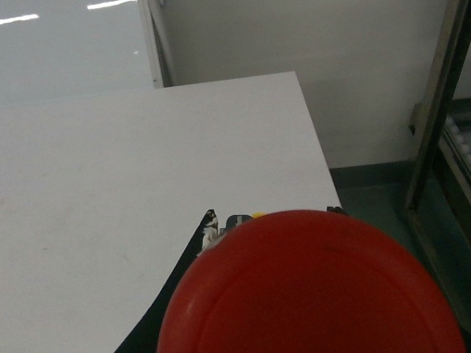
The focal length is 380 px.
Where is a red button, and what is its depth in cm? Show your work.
Position in the image: (311, 288)
Endpoints: (180, 281), (433, 281)
Apparent span = 433 - 180 = 253 px
Physical span ≈ 4.9 cm
Distance = focal length * physical span / apparent span = 380 * 4.9 / 253 = 7.4 cm
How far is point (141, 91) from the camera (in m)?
0.680
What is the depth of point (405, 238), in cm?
119.1
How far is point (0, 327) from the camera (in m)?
0.370
